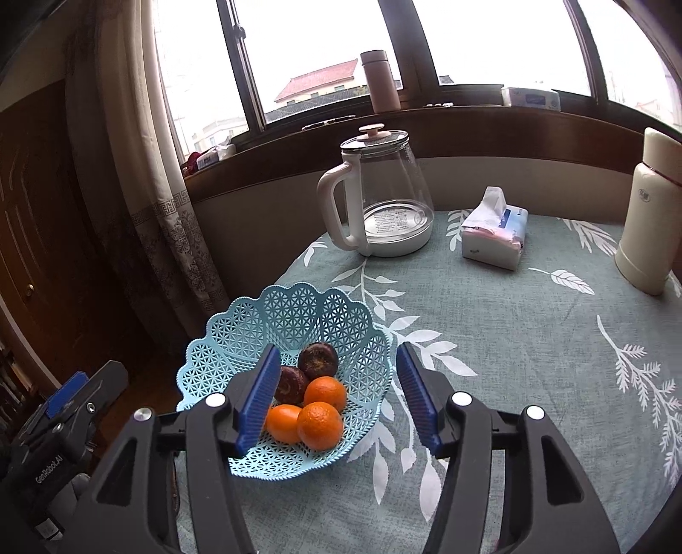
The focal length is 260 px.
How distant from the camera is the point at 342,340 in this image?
0.921 ft

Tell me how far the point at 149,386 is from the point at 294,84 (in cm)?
176.3

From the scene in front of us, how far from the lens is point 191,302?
3.408ft

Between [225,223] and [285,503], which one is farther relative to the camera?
[225,223]

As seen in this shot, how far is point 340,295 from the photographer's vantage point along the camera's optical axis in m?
0.28

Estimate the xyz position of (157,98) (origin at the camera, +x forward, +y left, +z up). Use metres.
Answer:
(0.576, 0.629, 0.634)

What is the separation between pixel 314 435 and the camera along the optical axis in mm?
172

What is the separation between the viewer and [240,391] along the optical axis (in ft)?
0.27

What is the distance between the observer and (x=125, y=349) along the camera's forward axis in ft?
4.21

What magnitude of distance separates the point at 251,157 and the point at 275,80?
0.30m

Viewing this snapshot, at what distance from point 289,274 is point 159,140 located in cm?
74.1

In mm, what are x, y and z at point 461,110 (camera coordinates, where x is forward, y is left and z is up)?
(421, -259, 359)

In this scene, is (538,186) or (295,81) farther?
(295,81)

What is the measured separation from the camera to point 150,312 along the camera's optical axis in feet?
4.01

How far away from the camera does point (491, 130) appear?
41.7 cm

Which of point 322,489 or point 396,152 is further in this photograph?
point 396,152

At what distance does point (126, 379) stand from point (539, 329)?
0.37 metres

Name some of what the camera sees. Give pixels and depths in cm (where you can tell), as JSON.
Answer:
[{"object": "cream flask", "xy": [652, 213]}, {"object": "tissue pack", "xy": [495, 235], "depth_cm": 31.7}, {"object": "light blue lattice basket", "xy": [281, 298], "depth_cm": 30.9}, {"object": "glass kettle", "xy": [380, 205]}]
